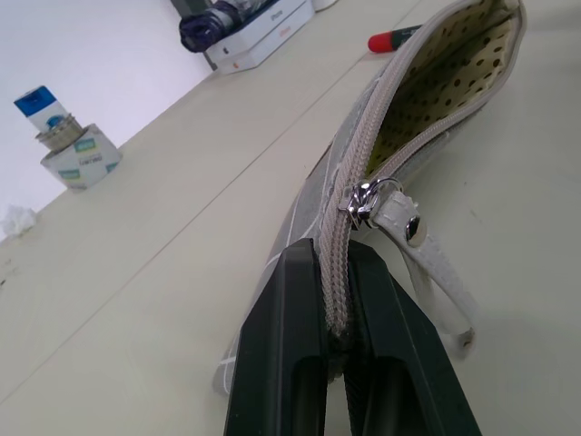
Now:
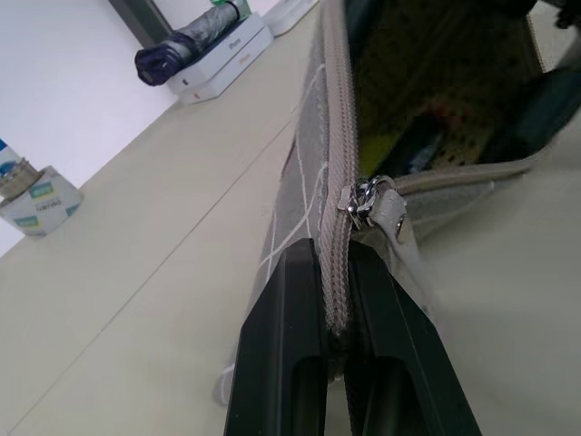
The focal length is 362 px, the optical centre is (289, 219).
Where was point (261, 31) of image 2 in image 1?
[304, 4]
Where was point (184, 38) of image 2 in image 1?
[228, 7]
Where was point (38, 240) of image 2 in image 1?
[79, 193]
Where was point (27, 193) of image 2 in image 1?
[72, 147]
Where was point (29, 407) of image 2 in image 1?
[75, 330]
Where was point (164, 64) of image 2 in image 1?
[207, 31]
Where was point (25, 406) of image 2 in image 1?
[71, 329]
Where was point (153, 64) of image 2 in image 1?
[197, 30]
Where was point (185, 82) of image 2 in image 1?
[226, 50]
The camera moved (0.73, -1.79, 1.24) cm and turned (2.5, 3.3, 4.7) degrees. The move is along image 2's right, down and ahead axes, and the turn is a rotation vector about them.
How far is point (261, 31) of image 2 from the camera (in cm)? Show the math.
Same point in image 1: (304, 4)
Lens distortion: small
Without the rotation = (304, 4) rotated by (-2.5, -3.3, -4.7) degrees = (266, 25)
Disparity in y = 25 - 31 = -6 px, too small to triangulate
Estimated depth: about 59.5 cm
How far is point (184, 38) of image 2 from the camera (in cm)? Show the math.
Same point in image 1: (228, 7)
Lens distortion: small
Without the rotation = (228, 7) rotated by (-2.5, -3.3, -4.7) degrees = (192, 32)
Disparity in x = 192 - 184 = 8 px, too small to triangulate
Estimated depth: about 53.4 cm
